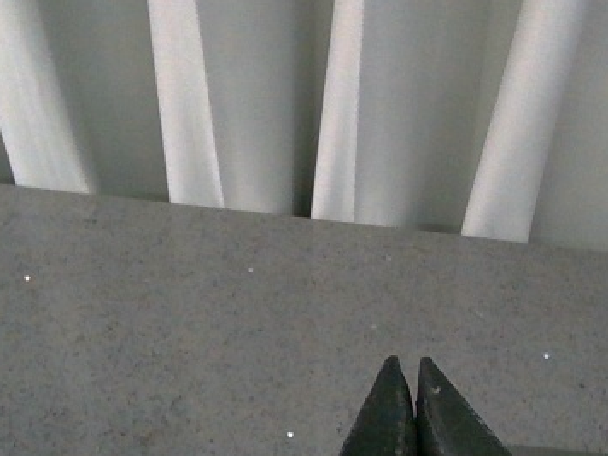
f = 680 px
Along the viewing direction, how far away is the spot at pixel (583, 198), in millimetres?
577 mm.
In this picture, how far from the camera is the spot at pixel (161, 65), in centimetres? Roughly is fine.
52 cm.
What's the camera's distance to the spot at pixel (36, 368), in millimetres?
443 mm.
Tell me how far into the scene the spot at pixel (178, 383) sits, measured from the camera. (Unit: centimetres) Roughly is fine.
43 cm.
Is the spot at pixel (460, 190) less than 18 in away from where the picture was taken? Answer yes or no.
No.
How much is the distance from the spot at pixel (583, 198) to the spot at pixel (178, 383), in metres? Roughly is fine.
0.37 m.
